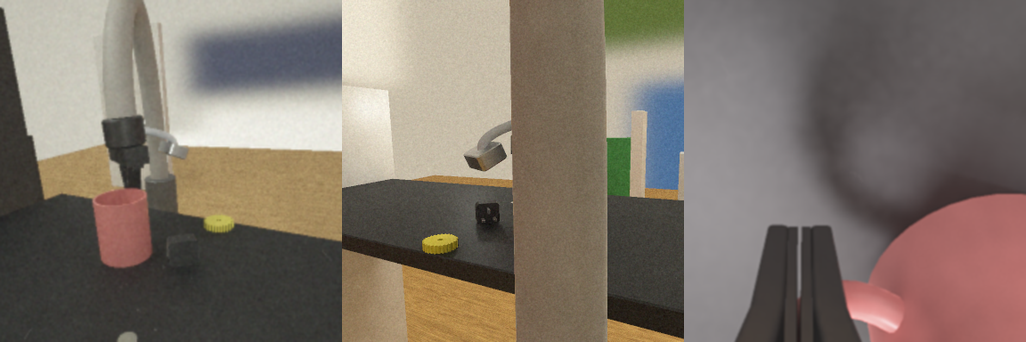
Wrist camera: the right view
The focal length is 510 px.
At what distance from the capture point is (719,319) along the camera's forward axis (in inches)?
7.04

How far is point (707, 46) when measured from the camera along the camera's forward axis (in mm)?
129

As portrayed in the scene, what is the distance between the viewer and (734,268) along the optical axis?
16.8 cm

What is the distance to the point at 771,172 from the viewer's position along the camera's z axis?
0.15 meters

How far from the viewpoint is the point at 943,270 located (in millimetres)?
145

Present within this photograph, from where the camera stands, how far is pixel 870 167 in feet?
0.51

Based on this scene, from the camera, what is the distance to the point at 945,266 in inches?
5.75

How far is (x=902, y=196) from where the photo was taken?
161mm
